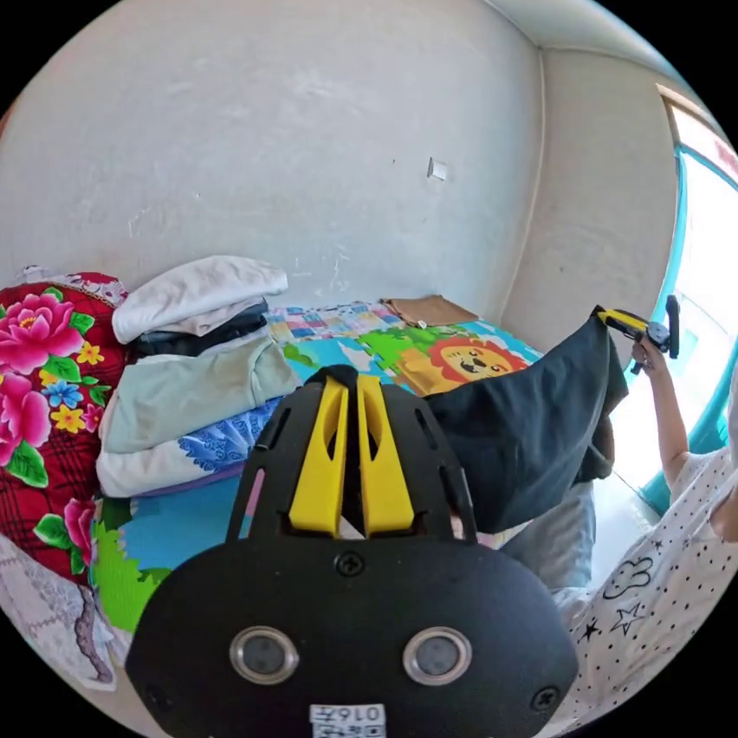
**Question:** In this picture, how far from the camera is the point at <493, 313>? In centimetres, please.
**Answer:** 188.7 cm

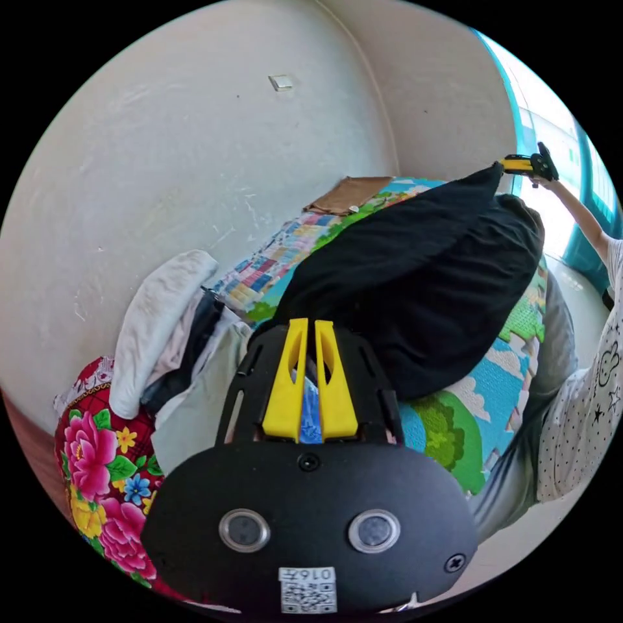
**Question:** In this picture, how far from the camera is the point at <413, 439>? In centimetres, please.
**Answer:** 23.4 cm

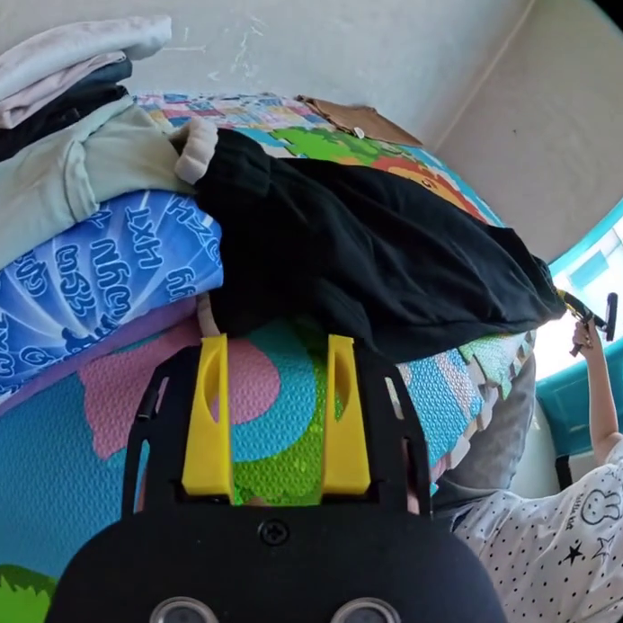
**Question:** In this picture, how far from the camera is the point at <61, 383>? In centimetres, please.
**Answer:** 14.8 cm

